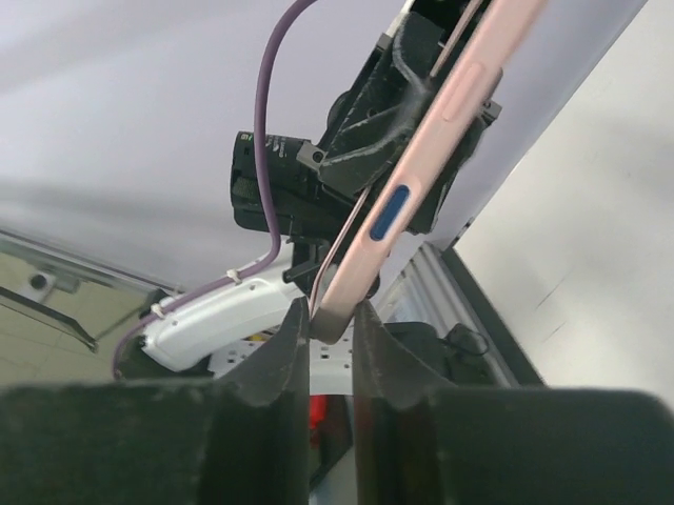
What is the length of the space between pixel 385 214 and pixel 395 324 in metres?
0.37

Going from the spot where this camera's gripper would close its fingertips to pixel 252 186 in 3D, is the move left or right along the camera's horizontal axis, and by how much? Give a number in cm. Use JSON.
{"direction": "left", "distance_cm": 5.5}

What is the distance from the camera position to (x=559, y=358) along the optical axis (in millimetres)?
435

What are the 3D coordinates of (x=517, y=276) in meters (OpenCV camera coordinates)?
(0.234, 0.024, 0.533)

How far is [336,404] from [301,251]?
53.6cm

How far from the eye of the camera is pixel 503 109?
0.65 metres

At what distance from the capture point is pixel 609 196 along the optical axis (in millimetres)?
456

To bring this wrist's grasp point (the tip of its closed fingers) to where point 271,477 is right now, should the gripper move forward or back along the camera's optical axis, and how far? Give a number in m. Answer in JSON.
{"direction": "back", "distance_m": 0.091}

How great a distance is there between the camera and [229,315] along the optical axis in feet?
1.17

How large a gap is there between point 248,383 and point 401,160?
8.0 centimetres

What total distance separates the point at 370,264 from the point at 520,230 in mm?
491

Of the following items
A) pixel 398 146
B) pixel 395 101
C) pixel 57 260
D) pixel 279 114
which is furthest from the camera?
pixel 57 260

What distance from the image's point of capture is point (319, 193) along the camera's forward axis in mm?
280

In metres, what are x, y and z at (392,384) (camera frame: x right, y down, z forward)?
(0.010, 0.023, 0.073)

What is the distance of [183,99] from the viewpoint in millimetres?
579

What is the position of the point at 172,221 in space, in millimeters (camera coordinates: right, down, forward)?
(-276, -61, 682)

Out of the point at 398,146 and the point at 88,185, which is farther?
the point at 88,185

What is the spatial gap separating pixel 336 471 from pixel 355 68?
0.66m

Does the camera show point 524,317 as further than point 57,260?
No

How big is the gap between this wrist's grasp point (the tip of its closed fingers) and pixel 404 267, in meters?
0.66

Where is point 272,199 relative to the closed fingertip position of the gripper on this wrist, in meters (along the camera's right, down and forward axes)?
(-0.042, -0.056, 0.121)

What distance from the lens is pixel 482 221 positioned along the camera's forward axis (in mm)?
638

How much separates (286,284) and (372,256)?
209 mm

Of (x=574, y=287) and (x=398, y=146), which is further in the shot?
(x=574, y=287)

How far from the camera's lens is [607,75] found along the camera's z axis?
524 mm

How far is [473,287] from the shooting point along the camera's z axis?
0.60 metres

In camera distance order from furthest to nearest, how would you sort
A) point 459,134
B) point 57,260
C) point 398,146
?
point 57,260 → point 398,146 → point 459,134
